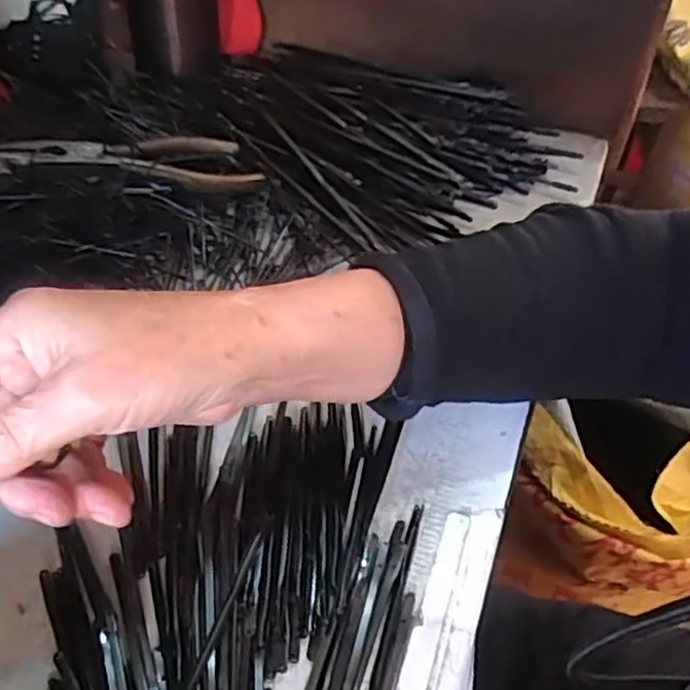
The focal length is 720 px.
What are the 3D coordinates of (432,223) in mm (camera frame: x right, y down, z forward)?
(52, -71, 455)

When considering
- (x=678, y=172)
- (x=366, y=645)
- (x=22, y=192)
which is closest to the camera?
(x=366, y=645)

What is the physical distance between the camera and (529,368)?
0.319m

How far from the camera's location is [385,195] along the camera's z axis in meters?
0.460

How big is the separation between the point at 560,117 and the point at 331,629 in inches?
17.76

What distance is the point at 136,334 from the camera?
0.232 metres

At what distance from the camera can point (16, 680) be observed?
24.1 centimetres

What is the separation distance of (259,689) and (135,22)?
46.4 cm

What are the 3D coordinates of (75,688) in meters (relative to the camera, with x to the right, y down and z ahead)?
(-0.095, 0.122, 0.236)

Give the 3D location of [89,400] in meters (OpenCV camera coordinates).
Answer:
(-0.082, 0.019, 0.224)

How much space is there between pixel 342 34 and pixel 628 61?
0.209 m

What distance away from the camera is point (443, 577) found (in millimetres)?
283

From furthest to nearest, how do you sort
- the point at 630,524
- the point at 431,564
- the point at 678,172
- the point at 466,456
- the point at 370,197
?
the point at 678,172
the point at 630,524
the point at 370,197
the point at 466,456
the point at 431,564

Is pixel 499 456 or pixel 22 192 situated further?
pixel 22 192

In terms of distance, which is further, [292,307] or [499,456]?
[499,456]

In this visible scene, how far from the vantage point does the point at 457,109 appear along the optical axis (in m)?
0.506

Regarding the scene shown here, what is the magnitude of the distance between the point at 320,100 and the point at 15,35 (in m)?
0.218

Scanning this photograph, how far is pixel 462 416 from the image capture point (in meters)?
0.344

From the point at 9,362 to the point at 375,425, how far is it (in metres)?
0.166

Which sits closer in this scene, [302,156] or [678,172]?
[302,156]

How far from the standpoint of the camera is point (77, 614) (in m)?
0.259

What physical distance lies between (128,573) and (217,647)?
0.170ft

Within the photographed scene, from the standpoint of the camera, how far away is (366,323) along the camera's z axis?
0.895 feet
